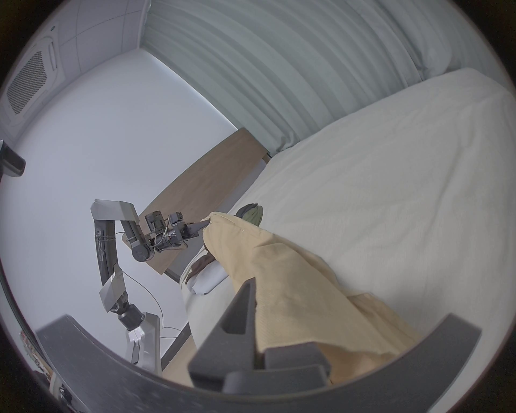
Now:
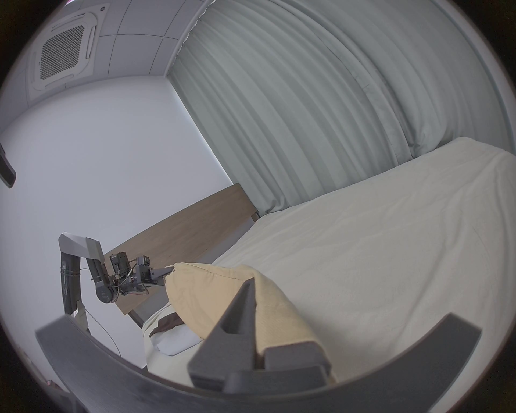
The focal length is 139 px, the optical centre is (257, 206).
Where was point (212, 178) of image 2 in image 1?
[216, 127]
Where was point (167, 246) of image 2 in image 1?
[187, 200]
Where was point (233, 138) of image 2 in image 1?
[228, 82]
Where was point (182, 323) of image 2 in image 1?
[213, 260]
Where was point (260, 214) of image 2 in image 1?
[271, 155]
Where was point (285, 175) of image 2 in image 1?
[291, 109]
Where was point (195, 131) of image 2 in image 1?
[187, 87]
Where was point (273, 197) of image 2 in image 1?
[282, 134]
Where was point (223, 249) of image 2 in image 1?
[240, 193]
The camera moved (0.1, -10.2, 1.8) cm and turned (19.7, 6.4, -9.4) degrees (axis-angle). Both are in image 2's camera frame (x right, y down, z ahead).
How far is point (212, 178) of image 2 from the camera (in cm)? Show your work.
In image 1: (216, 127)
Lens distortion: too large to triangulate
Estimated depth: about 144.9 cm
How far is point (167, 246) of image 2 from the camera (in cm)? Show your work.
In image 1: (187, 200)
Lens distortion: too large to triangulate
Estimated depth: about 88.9 cm
